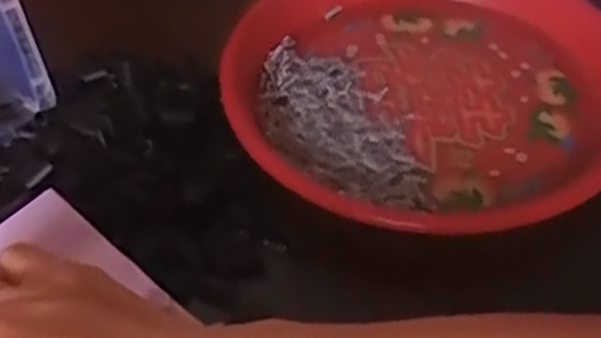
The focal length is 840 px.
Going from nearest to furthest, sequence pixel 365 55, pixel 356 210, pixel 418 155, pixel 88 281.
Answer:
1. pixel 88 281
2. pixel 356 210
3. pixel 418 155
4. pixel 365 55

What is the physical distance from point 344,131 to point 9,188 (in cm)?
17.7

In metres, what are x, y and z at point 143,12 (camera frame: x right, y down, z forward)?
(-0.105, -0.106, 0.587)

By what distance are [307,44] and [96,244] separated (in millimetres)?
200

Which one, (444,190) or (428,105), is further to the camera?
(428,105)

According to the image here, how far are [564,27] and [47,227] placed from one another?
1.051 ft

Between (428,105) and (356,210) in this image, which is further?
(428,105)

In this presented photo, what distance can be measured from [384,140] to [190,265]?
12.9cm

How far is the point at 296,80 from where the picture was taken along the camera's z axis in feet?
1.654

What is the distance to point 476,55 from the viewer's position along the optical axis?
20.38 inches

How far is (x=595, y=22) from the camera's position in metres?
0.491

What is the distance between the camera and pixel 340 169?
17.61 inches

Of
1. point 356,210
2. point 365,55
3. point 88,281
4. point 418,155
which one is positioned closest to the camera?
point 88,281

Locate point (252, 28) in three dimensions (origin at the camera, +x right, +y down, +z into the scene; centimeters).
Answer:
(-2.8, -8.3, 50.6)

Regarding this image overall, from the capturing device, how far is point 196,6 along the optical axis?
58.7 cm

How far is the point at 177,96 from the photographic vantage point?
477mm

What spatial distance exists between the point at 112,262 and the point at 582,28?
11.98 inches

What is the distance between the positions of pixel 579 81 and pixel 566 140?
52 mm

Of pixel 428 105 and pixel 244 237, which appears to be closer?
pixel 244 237

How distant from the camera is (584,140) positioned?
45.1 cm

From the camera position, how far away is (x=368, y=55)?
52.4 centimetres

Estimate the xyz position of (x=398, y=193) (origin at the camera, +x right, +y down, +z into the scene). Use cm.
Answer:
(5.2, 1.3, 44.1)

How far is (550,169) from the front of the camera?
0.444m
